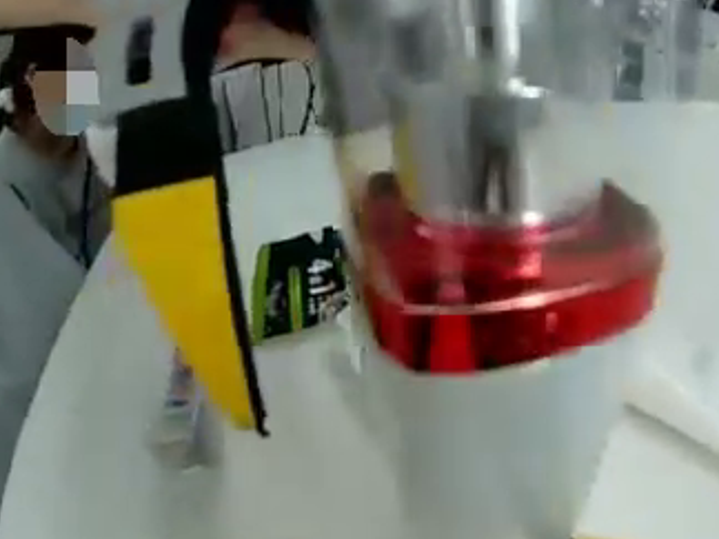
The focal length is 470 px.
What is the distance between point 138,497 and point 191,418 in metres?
0.05

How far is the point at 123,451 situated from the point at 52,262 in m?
0.25

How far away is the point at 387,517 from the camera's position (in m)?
0.15

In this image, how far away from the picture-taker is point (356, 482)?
16.6 centimetres

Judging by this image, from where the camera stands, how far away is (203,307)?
0.09 meters

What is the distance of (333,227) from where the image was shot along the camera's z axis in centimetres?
34.9

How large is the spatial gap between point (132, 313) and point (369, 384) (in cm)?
19.1

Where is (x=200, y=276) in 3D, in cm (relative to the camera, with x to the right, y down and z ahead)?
(-3.3, 0.1, 9.2)

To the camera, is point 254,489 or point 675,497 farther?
point 254,489

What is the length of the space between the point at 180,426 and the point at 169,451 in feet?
0.04

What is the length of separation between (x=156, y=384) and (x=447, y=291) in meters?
0.23

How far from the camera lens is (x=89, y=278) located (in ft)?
1.21

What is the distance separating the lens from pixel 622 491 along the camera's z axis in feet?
0.45

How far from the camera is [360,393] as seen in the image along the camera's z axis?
0.20m

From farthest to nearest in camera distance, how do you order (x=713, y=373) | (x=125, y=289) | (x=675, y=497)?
1. (x=125, y=289)
2. (x=713, y=373)
3. (x=675, y=497)

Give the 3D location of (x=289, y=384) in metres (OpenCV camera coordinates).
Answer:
(-0.034, 0.054, 0.217)

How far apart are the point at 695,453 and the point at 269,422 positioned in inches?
7.30

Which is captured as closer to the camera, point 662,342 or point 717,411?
point 717,411

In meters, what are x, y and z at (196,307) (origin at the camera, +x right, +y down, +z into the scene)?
(-0.034, 0.007, 0.093)

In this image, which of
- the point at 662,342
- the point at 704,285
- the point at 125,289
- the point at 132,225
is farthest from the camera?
the point at 125,289

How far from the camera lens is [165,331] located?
0.905ft

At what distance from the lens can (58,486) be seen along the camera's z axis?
183 millimetres

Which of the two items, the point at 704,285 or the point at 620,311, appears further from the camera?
the point at 704,285
